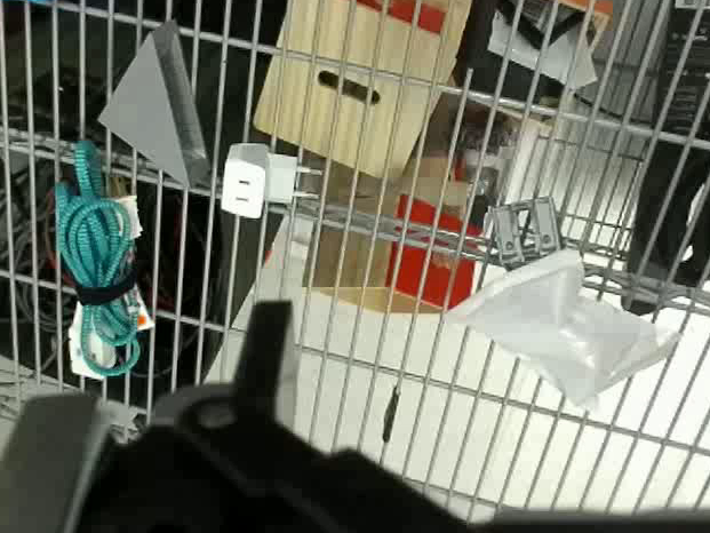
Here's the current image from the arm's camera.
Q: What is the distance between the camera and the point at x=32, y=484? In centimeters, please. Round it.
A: 10
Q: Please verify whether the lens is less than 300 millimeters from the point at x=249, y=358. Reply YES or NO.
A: YES.
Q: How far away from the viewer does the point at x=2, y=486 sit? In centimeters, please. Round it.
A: 10
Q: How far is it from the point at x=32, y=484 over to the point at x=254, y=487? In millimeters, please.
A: 27
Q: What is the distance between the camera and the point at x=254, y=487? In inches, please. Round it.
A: 4
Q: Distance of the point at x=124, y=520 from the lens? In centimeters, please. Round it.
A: 11
